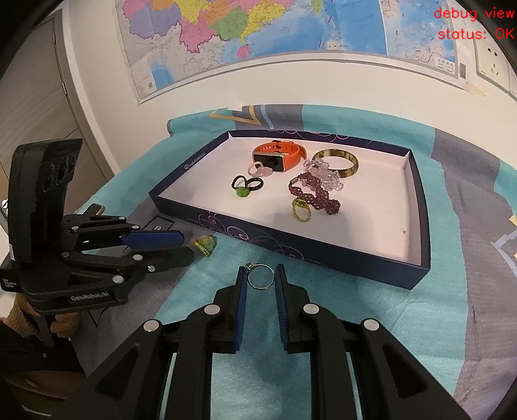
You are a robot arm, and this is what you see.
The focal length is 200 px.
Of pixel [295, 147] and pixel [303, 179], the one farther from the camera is pixel [295, 147].
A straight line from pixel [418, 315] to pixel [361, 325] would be 86 mm long.
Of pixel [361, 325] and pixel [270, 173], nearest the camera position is pixel [361, 325].
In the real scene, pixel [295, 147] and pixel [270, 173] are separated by 58 mm, point to point.
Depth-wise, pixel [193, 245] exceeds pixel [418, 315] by 93 mm.
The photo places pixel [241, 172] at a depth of 264 mm.
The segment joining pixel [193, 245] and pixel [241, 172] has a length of 124 mm.
